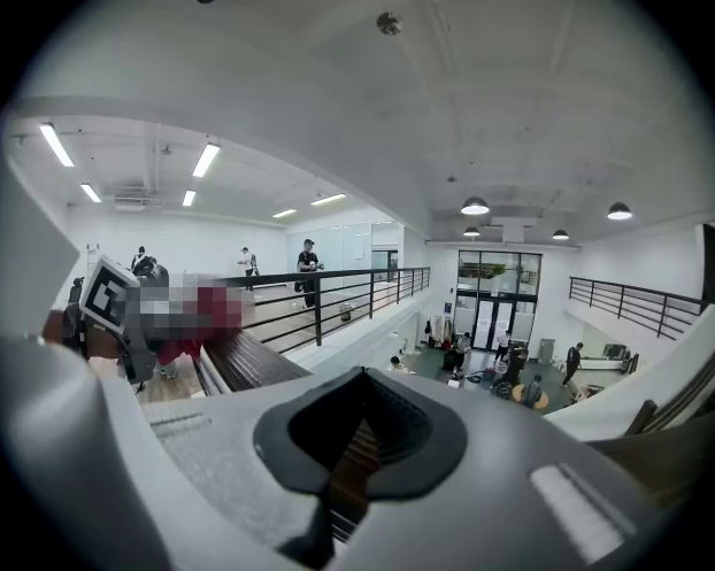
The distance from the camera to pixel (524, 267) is 5.1 meters.
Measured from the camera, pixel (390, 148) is 2.7 meters away.
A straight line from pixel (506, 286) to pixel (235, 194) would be 10.8 meters long.
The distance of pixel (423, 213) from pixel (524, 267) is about 4.7 meters.
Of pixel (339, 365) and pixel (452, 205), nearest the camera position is pixel (339, 365).
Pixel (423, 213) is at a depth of 5.0 meters.
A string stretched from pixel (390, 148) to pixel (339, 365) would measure 3.7 meters.
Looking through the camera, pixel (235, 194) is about 5.1 meters away.
